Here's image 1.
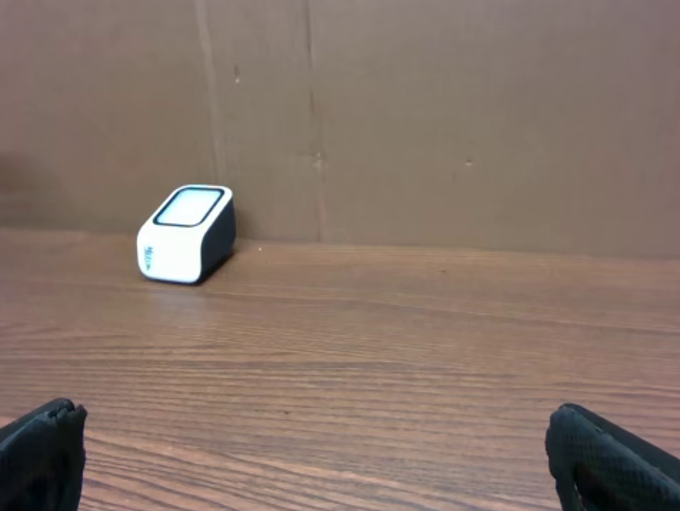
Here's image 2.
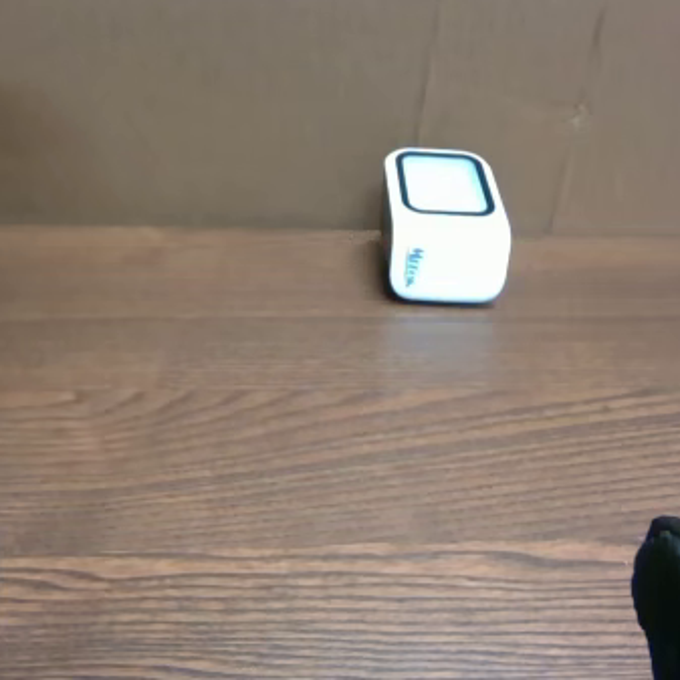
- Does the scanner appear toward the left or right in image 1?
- left
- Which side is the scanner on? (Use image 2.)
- right
